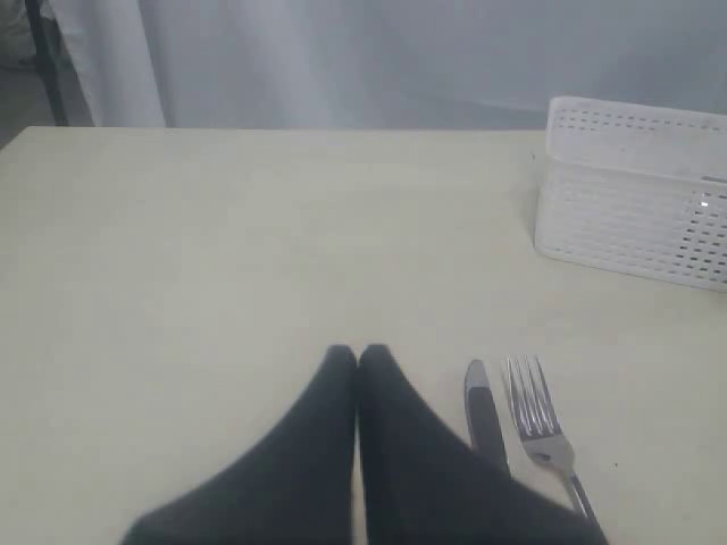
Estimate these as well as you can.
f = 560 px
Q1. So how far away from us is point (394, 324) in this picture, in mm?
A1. about 396 mm

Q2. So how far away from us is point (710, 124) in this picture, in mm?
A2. about 498 mm

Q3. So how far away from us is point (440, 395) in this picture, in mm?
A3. about 344 mm

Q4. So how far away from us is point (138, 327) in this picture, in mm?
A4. about 387 mm

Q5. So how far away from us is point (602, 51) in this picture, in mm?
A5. about 750 mm

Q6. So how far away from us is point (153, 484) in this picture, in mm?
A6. about 292 mm

